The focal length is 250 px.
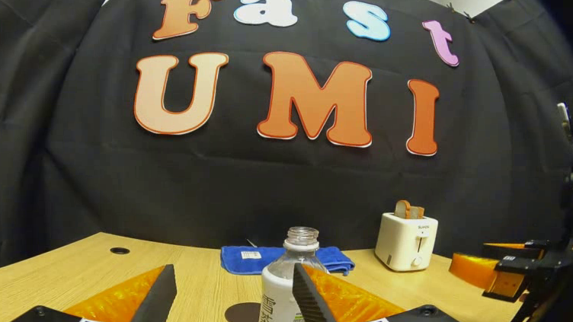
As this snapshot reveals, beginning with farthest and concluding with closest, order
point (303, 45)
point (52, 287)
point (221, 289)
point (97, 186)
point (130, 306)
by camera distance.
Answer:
1. point (303, 45)
2. point (97, 186)
3. point (221, 289)
4. point (52, 287)
5. point (130, 306)

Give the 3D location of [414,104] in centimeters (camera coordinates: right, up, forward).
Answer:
(49.1, 23.4, 80.1)

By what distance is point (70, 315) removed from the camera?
0.147 ft

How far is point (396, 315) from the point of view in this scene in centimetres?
7.1

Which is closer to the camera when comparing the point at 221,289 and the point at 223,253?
the point at 221,289

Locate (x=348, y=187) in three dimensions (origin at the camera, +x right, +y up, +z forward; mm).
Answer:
(198, -92, 746)

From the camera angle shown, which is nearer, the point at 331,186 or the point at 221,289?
the point at 221,289

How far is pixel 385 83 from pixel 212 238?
82.0cm

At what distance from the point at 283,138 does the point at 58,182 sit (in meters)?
0.783

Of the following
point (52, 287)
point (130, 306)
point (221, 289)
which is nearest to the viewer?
point (130, 306)

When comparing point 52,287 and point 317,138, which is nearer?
point 52,287

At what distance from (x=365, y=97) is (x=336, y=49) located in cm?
21.6

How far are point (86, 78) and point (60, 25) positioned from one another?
0.299 metres

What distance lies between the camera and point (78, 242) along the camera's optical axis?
1.570ft

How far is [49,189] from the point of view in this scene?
53.3 cm

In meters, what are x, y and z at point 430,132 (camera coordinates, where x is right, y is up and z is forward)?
(0.559, 0.124, 0.807)

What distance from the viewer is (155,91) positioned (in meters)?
0.644

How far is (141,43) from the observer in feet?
2.127

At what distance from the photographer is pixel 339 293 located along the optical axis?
0.345 ft

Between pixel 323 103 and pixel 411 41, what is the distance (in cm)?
60.7

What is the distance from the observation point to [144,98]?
0.636 m

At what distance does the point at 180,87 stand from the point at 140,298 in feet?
2.362

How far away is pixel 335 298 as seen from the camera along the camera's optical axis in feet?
0.331
